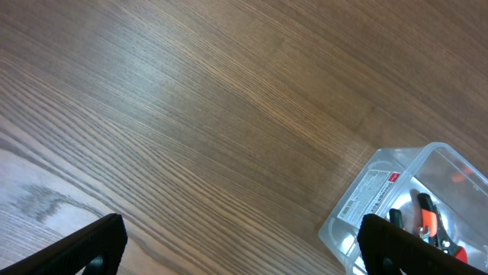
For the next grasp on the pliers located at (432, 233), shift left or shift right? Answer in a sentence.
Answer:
Relative to my fingers, the pliers located at (432, 233) is on my right.
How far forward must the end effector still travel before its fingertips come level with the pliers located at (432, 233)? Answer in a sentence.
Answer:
Moving straight along its axis, the tool tip reaches the level of the pliers located at (432, 233) after 0.193 m.
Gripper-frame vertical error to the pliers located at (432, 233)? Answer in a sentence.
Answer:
The up/down move of the end effector in its own frame that lines it up with the pliers located at (432, 233) is 0.212 m down.
